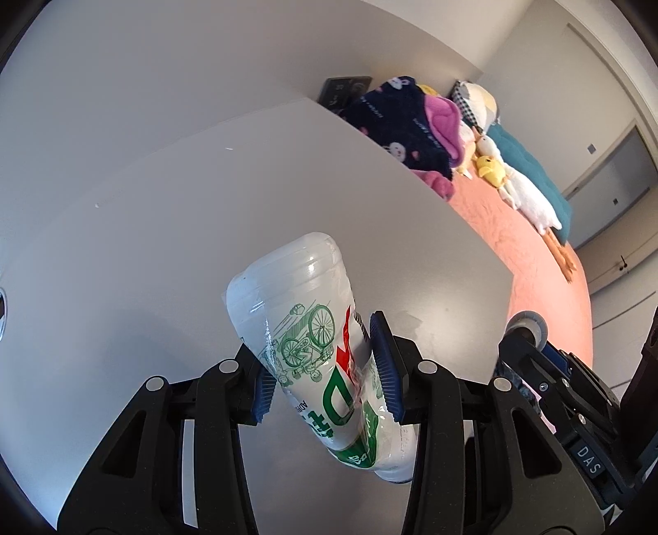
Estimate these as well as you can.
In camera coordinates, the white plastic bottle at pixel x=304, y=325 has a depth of 7.5 centimetres.
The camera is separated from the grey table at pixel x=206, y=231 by 21.9 centimetres.
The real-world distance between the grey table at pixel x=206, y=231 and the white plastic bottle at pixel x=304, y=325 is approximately 18.8 centimetres.
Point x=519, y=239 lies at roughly 101.7 centimetres from the camera.
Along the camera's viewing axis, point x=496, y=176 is 111.9 centimetres out.
